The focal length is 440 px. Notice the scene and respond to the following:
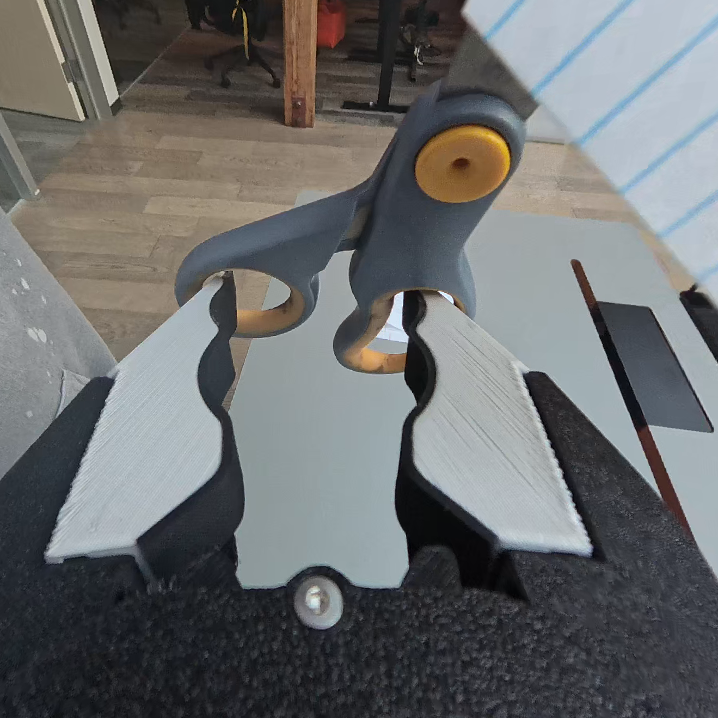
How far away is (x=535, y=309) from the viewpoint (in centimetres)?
80.9

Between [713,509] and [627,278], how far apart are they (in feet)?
1.482

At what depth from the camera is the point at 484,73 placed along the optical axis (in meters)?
0.077

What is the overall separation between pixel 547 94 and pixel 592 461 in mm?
58

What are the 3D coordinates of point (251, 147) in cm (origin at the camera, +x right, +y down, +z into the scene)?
(-67.1, -133.3, 256.4)

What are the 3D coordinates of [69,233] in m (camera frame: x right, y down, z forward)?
(-1.378, -0.608, 1.928)

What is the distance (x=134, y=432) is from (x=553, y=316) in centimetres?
82.3

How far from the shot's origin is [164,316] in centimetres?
168.3

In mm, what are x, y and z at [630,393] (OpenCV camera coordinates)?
(413, 44, 719)

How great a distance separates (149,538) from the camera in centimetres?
6.3

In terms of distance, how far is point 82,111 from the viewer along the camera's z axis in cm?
255.9

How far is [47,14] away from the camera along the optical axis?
215.5 cm

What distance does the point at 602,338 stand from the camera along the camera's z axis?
0.796m

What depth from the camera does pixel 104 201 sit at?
2.099 metres

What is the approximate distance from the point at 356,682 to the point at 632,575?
0.131 feet

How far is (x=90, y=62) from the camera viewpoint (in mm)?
2382
